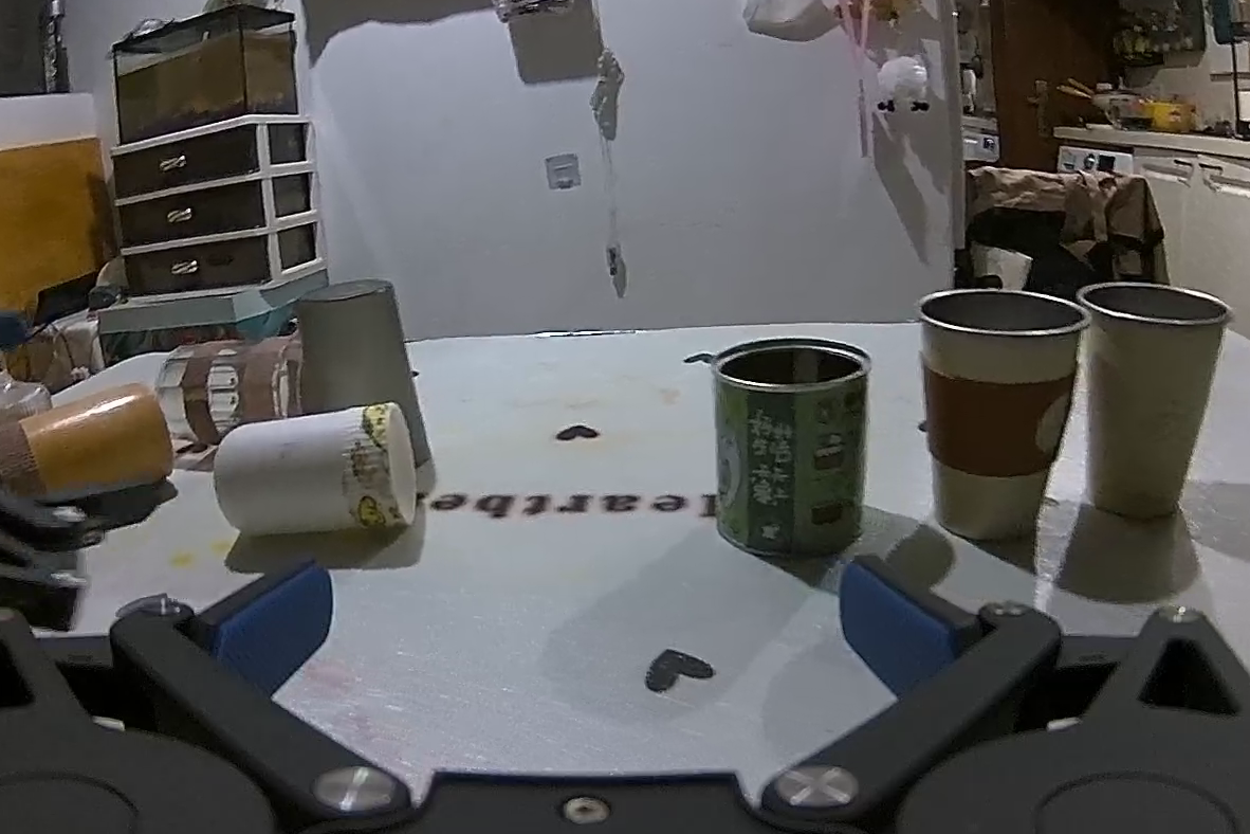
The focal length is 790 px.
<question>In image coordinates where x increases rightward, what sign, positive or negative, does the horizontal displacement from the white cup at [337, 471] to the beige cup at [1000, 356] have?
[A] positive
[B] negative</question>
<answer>[A]</answer>
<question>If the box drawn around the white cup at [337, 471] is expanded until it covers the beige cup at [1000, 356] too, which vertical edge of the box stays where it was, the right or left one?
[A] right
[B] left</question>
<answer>[B]</answer>
